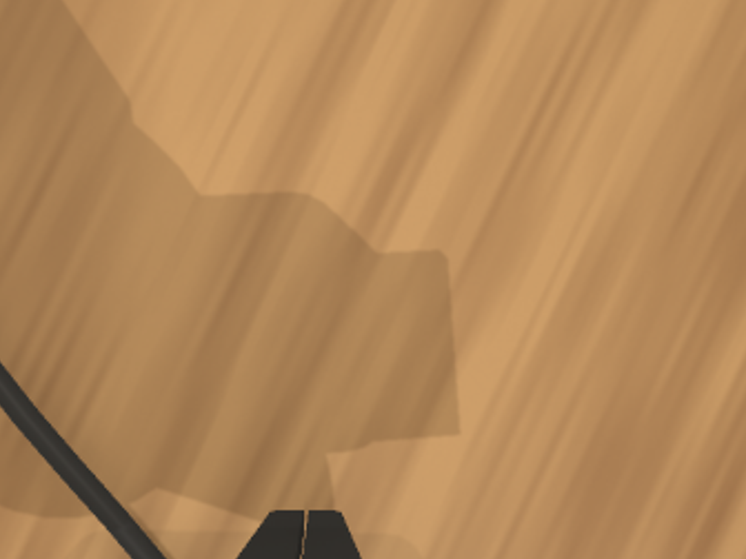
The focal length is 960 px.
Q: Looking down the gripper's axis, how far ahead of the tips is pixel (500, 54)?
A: roughly 30 mm
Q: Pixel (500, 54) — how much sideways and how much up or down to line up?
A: right by 31 mm / up by 66 mm
